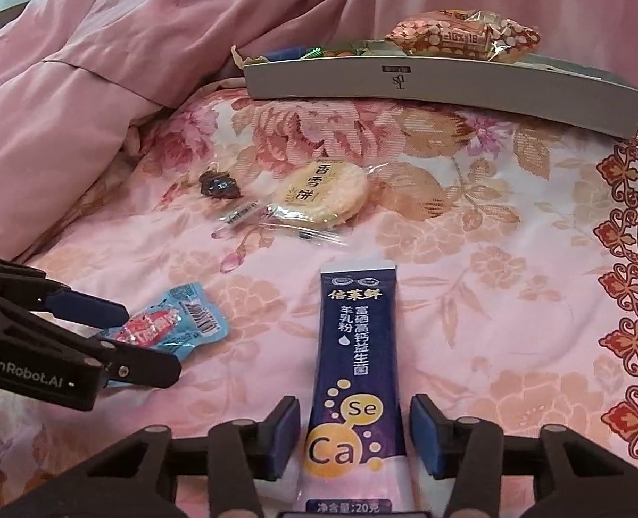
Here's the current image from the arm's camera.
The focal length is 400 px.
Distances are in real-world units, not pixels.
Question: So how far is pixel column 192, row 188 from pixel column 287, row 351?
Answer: ~23.3 cm

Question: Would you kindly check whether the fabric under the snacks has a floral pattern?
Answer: Yes, it does.

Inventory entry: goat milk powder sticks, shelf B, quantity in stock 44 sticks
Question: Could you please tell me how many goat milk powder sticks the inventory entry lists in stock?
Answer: 44 sticks

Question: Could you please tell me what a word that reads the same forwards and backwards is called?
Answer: A palindrome

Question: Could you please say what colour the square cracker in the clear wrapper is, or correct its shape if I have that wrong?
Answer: Round

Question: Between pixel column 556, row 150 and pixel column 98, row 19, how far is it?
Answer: 73.0 cm

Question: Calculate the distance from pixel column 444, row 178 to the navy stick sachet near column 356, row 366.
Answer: roughly 19.1 cm

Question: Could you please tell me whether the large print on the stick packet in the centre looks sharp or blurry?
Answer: Sharp

